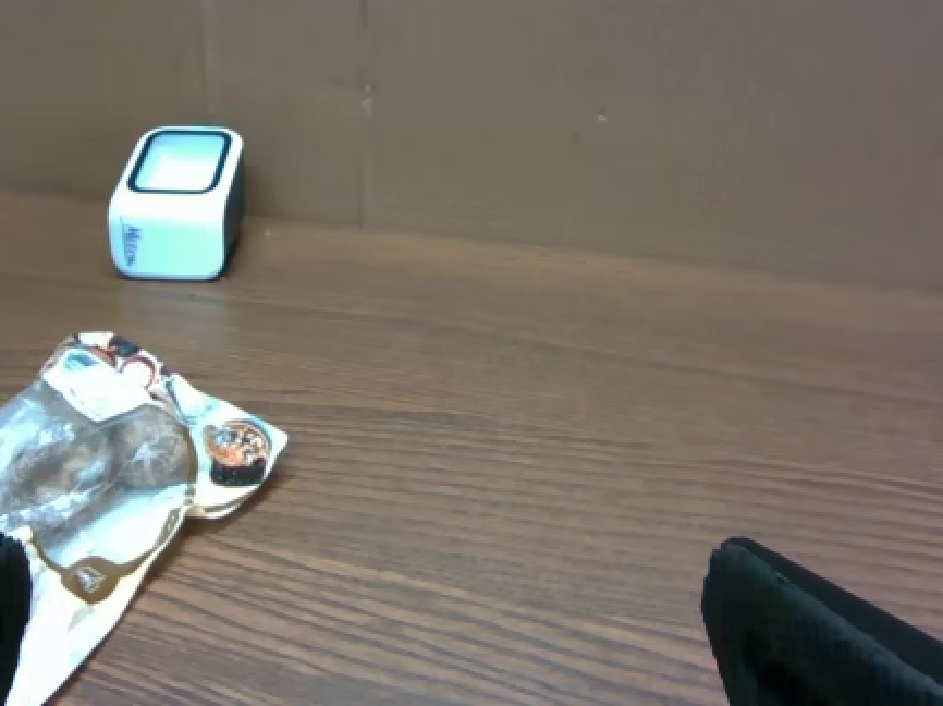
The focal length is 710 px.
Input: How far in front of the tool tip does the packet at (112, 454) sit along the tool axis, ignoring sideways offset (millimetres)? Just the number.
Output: 198
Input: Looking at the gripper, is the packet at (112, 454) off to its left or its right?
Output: left
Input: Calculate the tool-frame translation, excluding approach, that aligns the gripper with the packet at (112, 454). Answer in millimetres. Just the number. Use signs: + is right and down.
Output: -121, 126
